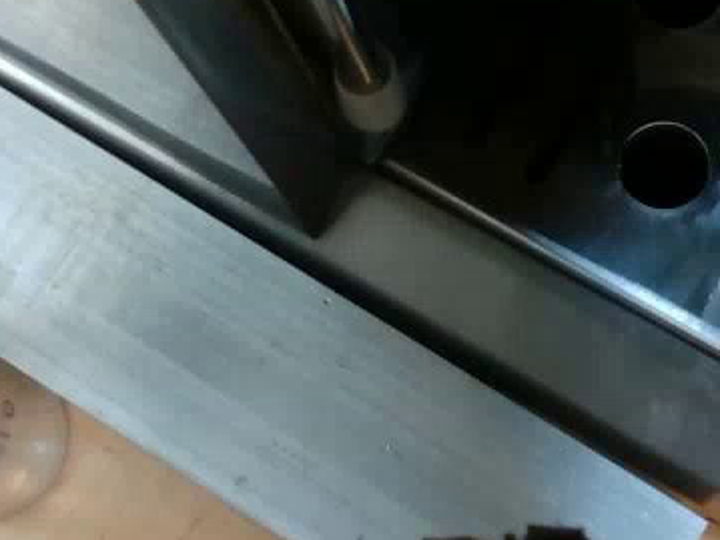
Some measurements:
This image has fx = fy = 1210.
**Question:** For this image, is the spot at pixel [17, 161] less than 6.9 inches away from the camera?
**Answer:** No

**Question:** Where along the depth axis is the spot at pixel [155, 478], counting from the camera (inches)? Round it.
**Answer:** 12 inches

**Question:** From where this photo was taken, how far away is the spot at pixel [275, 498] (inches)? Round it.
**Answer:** 10 inches

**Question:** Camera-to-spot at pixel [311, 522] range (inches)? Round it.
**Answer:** 10 inches

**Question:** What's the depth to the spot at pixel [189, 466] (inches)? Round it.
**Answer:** 10 inches

